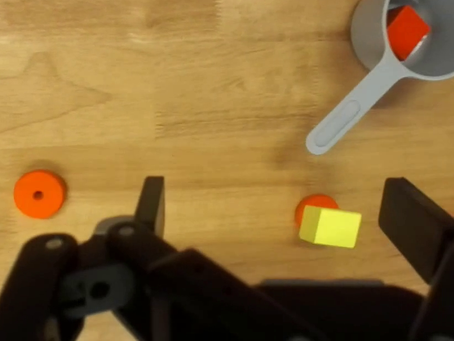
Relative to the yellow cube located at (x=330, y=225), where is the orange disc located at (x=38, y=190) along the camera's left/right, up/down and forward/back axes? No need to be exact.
Left 221 millimeters; up 28 millimeters; back 10 millimeters.
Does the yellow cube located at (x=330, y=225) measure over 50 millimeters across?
Nope.
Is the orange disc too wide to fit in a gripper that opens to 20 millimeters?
Yep.
